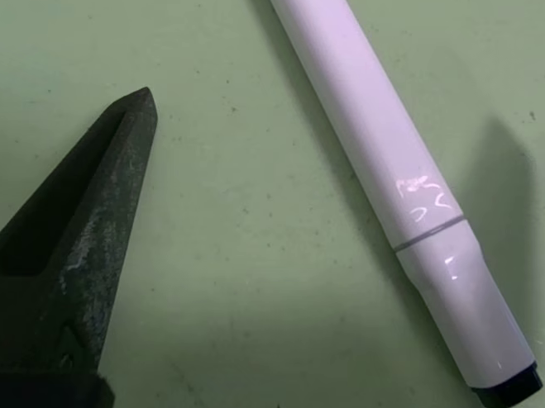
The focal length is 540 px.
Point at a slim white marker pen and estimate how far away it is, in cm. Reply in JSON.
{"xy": [355, 87], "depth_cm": 11.5}
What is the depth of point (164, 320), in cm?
10.8
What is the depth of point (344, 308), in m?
0.11
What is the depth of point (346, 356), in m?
0.11
